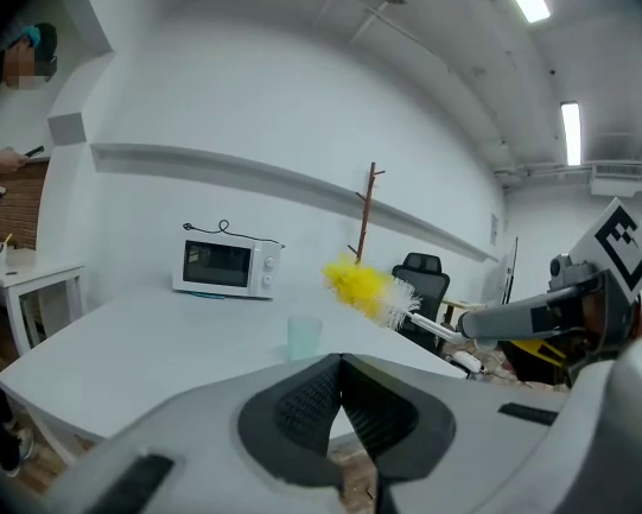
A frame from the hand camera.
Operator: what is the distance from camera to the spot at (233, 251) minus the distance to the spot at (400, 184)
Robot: -0.74 m
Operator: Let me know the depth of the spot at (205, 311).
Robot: 0.53 m
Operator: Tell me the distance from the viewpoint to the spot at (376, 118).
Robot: 1.31 m
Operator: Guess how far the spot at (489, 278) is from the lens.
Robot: 2.66 m
